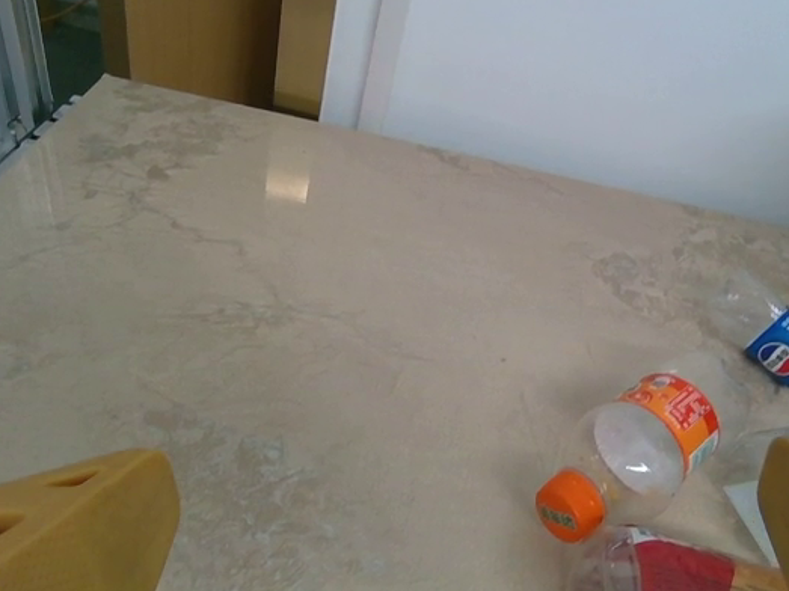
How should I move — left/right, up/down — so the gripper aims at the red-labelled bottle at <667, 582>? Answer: 8.7 centimetres to the right, 16.0 centimetres down
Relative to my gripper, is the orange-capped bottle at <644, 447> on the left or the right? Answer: right
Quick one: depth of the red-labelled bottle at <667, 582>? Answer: 24.6 centimetres
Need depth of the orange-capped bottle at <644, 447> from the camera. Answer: 30.8 centimetres
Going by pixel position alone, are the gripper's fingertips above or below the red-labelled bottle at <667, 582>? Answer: above
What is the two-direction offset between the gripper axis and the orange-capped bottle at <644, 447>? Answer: 9.7 centimetres to the right, 15.4 centimetres down
